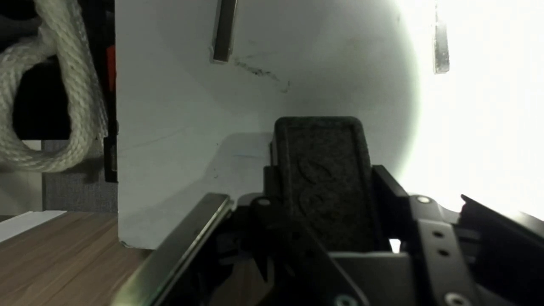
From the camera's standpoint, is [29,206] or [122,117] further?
[29,206]

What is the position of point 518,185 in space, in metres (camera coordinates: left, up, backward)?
(-0.166, -0.022, -0.211)

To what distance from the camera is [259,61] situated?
20.9 centimetres

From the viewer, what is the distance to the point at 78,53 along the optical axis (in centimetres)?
21.3

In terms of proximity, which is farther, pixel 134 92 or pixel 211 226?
pixel 134 92

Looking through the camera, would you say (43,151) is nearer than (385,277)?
No

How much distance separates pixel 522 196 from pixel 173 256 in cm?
23.2

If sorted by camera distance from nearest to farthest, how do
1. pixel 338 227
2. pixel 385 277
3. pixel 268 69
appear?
pixel 385 277, pixel 338 227, pixel 268 69

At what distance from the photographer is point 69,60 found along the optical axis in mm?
211

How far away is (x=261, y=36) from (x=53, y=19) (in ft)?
0.44

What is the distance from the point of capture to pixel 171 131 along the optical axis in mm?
215

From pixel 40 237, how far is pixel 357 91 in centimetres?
96.8

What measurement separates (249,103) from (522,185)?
0.19m

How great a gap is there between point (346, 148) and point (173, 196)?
0.12 meters

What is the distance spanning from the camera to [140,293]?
0.258 feet

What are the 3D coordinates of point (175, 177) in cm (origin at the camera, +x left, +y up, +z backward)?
(6.7, -1.7, -21.7)

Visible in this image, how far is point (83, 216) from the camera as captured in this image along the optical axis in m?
1.03

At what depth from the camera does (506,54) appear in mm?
204

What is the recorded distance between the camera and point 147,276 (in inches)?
3.30

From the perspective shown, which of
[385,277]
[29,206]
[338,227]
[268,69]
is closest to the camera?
[385,277]

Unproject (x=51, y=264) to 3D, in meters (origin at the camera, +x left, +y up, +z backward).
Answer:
(0.493, -0.250, -0.699)

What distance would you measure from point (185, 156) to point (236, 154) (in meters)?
0.04

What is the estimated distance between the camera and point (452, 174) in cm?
21.2
